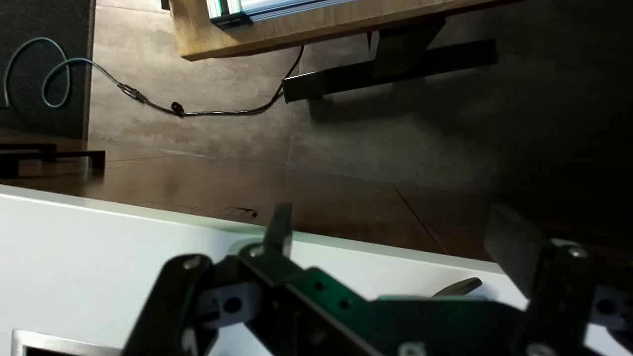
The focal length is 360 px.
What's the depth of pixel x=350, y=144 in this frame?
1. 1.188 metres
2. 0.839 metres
1.
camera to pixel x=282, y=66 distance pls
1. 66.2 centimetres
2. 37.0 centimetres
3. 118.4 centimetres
3.
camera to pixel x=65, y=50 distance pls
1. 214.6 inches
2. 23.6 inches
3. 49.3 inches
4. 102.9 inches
3.
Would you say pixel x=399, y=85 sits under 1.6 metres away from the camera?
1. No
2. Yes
2.
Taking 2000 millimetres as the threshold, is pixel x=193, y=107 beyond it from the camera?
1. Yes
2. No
2.
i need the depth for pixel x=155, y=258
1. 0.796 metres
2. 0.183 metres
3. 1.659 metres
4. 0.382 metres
4.
